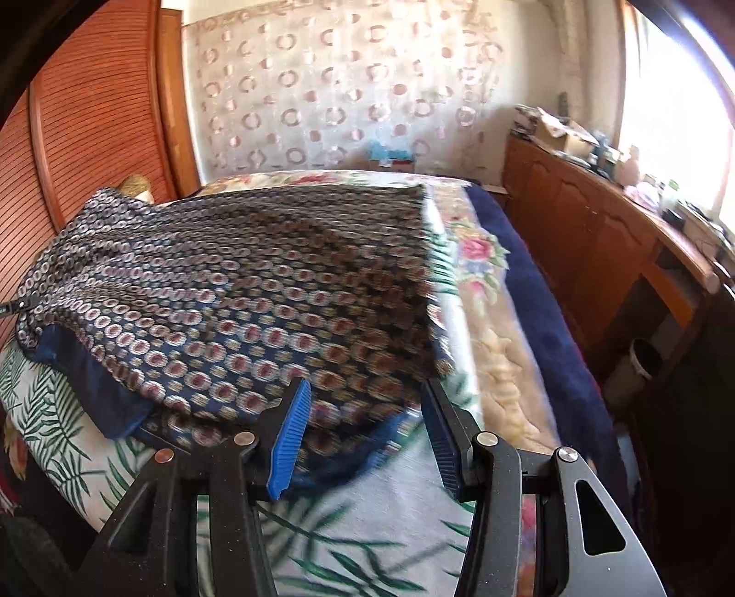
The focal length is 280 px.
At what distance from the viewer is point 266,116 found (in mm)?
1612

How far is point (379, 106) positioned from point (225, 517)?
2085mm

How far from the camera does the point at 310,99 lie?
60.22 inches

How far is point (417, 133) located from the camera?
5.422 feet

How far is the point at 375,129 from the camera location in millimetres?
1673

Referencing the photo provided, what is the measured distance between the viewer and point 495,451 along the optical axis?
0.219 feet

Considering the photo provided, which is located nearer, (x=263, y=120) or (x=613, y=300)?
(x=613, y=300)

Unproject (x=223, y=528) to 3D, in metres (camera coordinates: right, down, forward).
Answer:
(-0.030, 0.045, 0.042)

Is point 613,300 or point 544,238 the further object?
point 544,238

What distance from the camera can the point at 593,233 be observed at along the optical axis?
2.920 feet

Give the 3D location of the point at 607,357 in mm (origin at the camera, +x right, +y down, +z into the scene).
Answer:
(932, 169, 817)

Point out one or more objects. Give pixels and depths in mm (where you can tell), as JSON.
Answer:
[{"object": "leaf-print sheet", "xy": [349, 542]}, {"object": "floral blanket", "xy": [487, 294]}, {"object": "wooden cabinet", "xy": [597, 239], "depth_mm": 868}]

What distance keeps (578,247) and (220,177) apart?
2493 millimetres

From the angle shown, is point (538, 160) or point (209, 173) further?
point (209, 173)

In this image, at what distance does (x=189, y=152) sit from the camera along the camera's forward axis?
1.732 m

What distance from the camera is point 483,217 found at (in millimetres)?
1060

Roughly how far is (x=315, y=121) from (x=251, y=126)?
0.494 metres

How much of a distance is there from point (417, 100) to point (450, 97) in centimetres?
22.3
